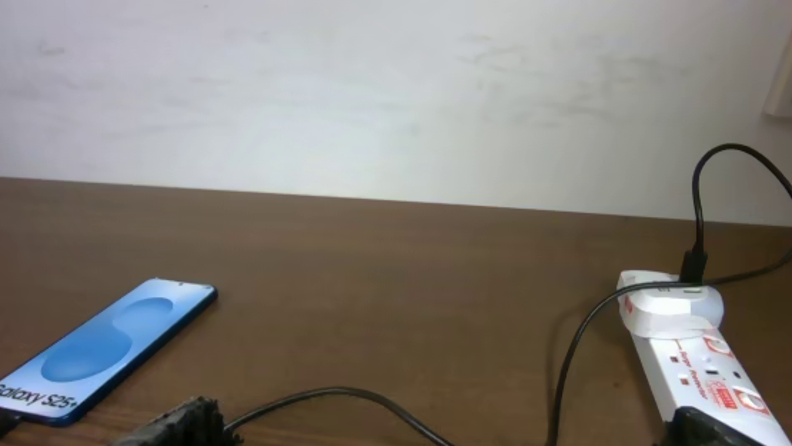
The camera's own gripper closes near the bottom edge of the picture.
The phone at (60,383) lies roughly 34.6 cm from the fingertips.
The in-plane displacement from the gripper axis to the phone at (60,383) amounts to 26.5 cm to the left and 13.8 cm down.
